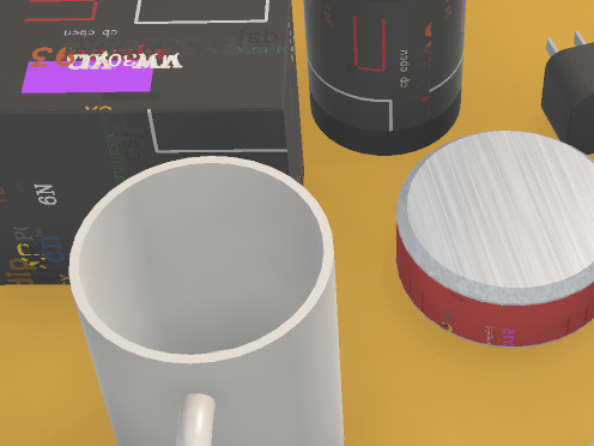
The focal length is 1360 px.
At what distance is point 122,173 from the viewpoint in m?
0.484

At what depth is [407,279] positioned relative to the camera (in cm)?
51.2

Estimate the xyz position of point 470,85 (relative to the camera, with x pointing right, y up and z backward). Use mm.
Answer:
(76, 60, -596)

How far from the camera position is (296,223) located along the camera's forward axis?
43.3 centimetres

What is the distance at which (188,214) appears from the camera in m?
0.447

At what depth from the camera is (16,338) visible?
1.710ft

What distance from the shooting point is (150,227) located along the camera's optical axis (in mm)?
444

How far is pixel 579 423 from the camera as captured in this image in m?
0.483

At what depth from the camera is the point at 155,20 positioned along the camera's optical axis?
1.605ft

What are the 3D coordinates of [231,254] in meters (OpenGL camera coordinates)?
(-0.022, -0.011, -0.465)

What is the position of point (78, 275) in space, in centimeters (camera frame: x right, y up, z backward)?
(-6.5, -1.5, -40.4)

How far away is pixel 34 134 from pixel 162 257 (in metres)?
0.063

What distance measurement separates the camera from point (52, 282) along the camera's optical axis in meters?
0.535
